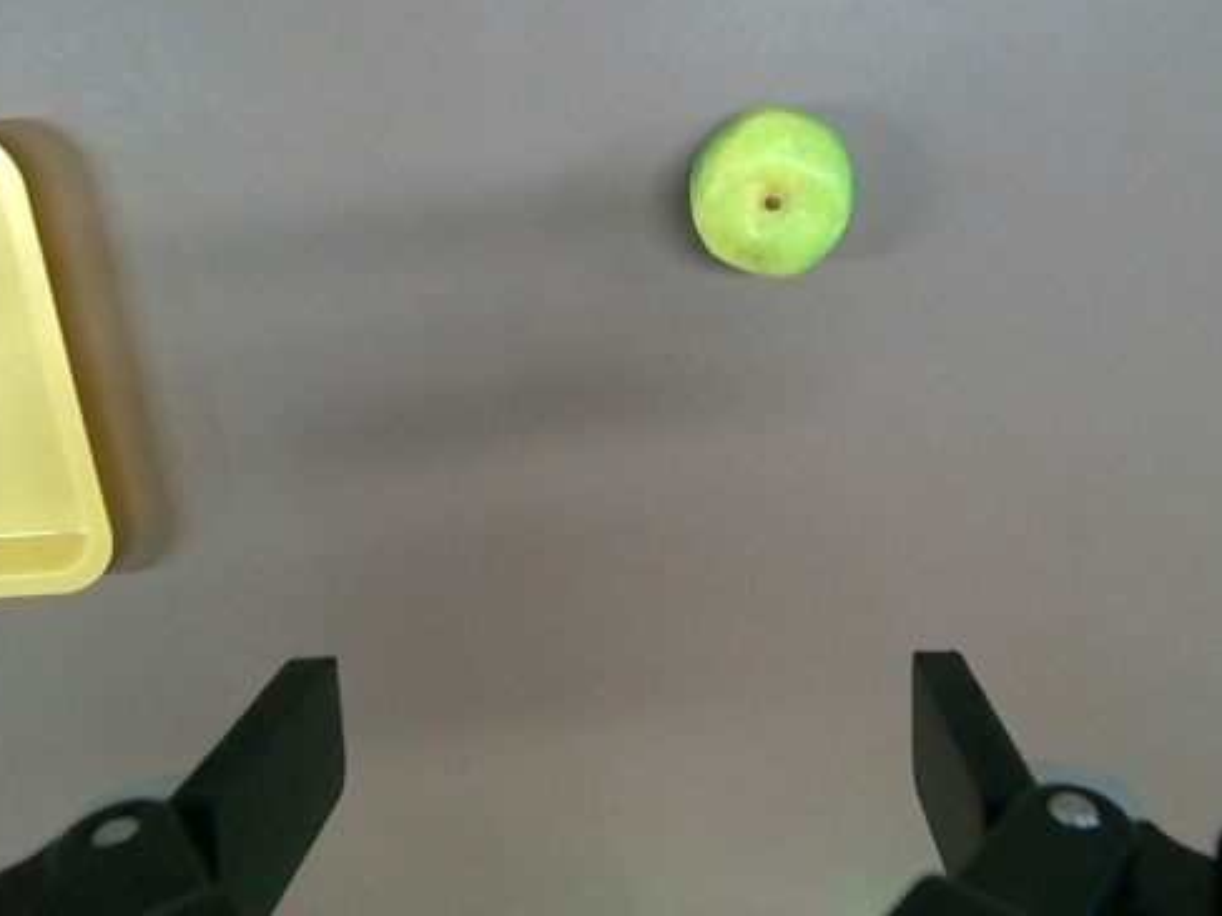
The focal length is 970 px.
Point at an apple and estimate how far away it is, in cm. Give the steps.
Location: (771, 176)
Endpoints: (771, 106), (771, 274)
Size in the image = 274 − 106 = 168 px
True size ≈ 7.6 cm
Distance = focal length × true size / size in the image = 970 × 7.6 / 168 = 43.9 cm
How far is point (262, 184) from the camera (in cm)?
51.0
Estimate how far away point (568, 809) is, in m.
0.60
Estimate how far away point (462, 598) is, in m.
0.57
